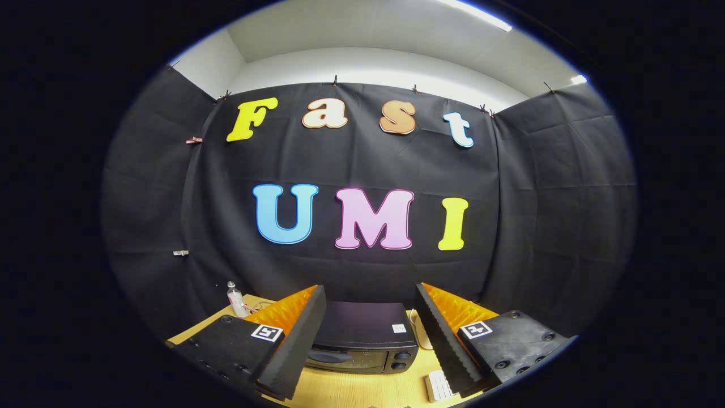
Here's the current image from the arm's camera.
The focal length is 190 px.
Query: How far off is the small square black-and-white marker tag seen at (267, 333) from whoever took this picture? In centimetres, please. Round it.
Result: 6 centimeters
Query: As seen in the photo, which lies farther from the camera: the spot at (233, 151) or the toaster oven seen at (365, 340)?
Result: the spot at (233, 151)
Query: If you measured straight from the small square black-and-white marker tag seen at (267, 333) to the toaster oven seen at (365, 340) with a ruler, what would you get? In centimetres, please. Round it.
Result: 35 centimeters
